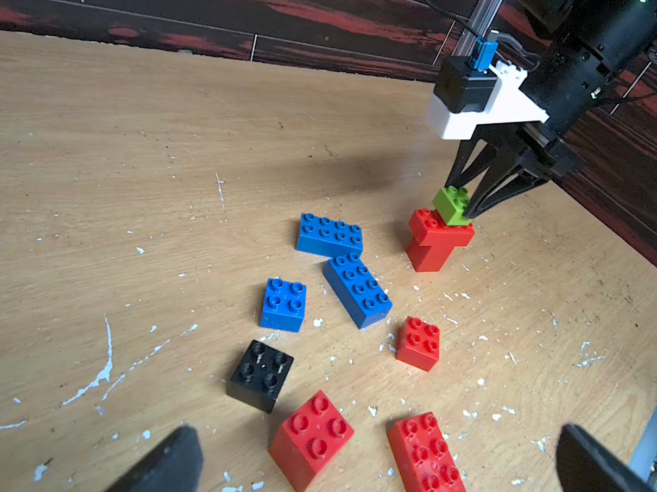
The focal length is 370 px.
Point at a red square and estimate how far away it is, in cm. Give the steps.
Position in the image: (311, 436)
Edges: (282, 470), (336, 408)
Span in pixels = sqrt((336 - 282)**2 + (470 - 408)**2) = 82 px
Real span ~ 4.6 cm
Depth = focal length * real span / span in pixels = 370 * 4.6 / 82 = 20.8 cm
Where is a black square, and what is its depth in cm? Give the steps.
Position in the image: (257, 379)
Edges: (237, 365), (283, 385)
Span in pixels = sqrt((283 - 237)**2 + (385 - 365)**2) = 50 px
Real span ~ 3.1 cm
Depth = focal length * real span / span in pixels = 370 * 3.1 / 50 = 22.9 cm
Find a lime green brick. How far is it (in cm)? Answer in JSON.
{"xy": [453, 198], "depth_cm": 34.5}
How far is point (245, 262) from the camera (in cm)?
31.6
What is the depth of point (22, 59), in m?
0.390
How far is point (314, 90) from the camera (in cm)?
61.3
